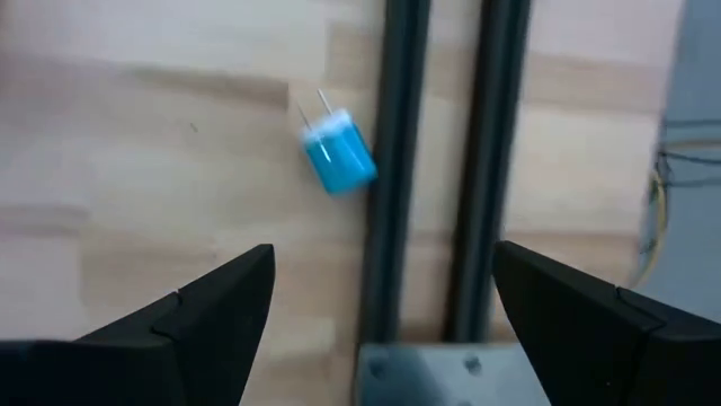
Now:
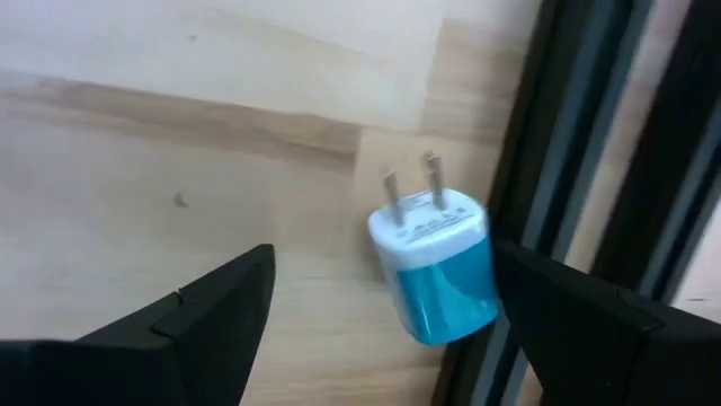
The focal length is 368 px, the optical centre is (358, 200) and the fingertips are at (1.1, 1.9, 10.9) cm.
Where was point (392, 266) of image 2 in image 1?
[305, 148]
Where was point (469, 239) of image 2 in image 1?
[342, 127]
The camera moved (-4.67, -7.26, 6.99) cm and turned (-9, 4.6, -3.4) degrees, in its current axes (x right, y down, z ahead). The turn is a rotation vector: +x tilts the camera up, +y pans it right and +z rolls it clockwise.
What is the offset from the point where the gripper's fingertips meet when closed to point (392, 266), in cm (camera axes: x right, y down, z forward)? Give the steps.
Match in image 1: (305, 148)
Lens distortion: small
Without the rotation = (305, 148) rotated by (9, -4.6, 3.4) degrees = (277, 82)
Shift in y = 82 - 266 = -184 px
Pixels from centre = 82 - 200 = -118 px
Depth = (focal length * move down - pixels from centre * move ahead) / shift = (368 * (-7.26) - (-118) * 6.99) / (-184) = (-2671.68 - (-824.82)) / (-184) = -1846.86 / (-184) = 10.0 cm
Right of the camera = (x - centre x) * depth / focal length = (392 - 358) * 10.0 / 368 = 0.9 cm
Down from the camera = (y - centre y) * depth / focal length = (266 - 200) * 10.0 / 368 = 1.8 cm
Offset = (right, down, depth) - fingertips = (0.9, 1.8, 10.0) - (1.1, 1.9, 10.9) = (-0.2, -0.1, -0.9) cm
Would closing now pinch that exact spot? yes
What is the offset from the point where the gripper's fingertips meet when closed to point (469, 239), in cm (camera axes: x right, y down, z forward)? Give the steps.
Match in image 1: (342, 127)
Lens distortion: small
Without the rotation = (342, 127) rotated by (9, -4.6, 3.4) degrees = (317, 62)
Shift in y = 62 - 239 = -177 px
Pixels from centre = 62 - 200 = -138 px
Depth = (focal length * move down - pixels from centre * move ahead) / shift = (368 * (-7.26) - (-138) * 6.99) / (-177) = (-2671.68 - (-964.62)) / (-177) = -1707.06 / (-177) = 9.6 cm
Right of the camera = (x - centre x) * depth / focal length = (469 - 358) * 9.6 / 368 = 2.9 cm
Down from the camera = (y - centre y) * depth / focal length = (239 - 200) * 9.6 / 368 = 1.0 cm
Offset = (right, down, depth) - fingertips = (2.9, 1.0, 9.6) - (1.1, 1.9, 10.9) = (1.8, -0.9, -1.3) cm
Would closing now pinch that exact spot? maybe
